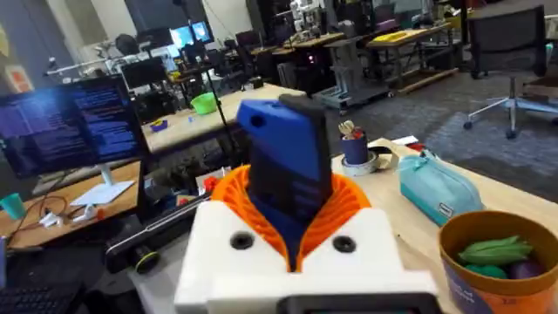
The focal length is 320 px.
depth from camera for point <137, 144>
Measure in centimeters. 118.2 cm
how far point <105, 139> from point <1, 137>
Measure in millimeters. 352 mm
